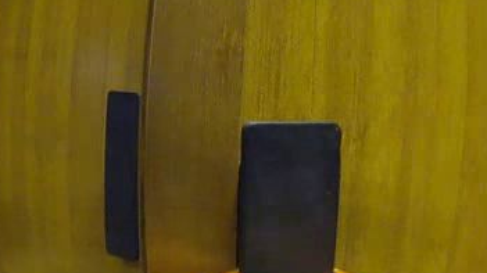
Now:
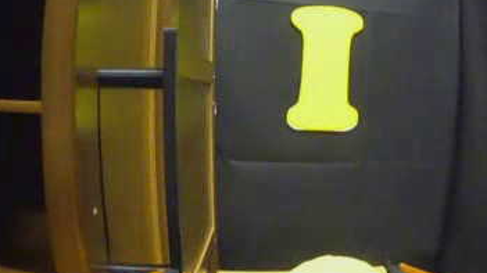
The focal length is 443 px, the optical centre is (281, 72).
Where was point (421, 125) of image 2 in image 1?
out of view
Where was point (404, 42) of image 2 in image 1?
out of view
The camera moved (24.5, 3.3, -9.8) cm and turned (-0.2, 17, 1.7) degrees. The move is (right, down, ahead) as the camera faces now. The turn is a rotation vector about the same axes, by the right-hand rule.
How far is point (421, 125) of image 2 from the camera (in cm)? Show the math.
In image 1: out of view, so can't triangulate
Depth ≈ 103.5 cm
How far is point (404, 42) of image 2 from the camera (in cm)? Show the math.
In image 1: out of view, so can't triangulate
Depth ≈ 103.8 cm
